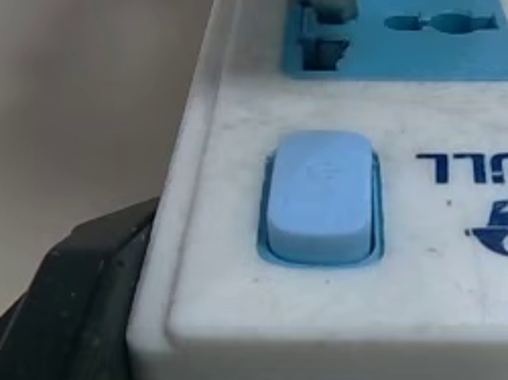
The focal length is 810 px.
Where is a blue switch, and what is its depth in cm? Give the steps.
Pixel: (320, 202)
Endpoints: (267, 198), (374, 198)
Apparent size = 374 − 267 = 107 px
Actual size ≈ 1.1 cm
Distance from the camera = focal length × actual size / apparent size = 810 × 1.1 / 107 = 8.3 cm
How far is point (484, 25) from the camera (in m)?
0.120
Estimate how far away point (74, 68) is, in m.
0.164
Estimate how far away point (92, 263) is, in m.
0.078
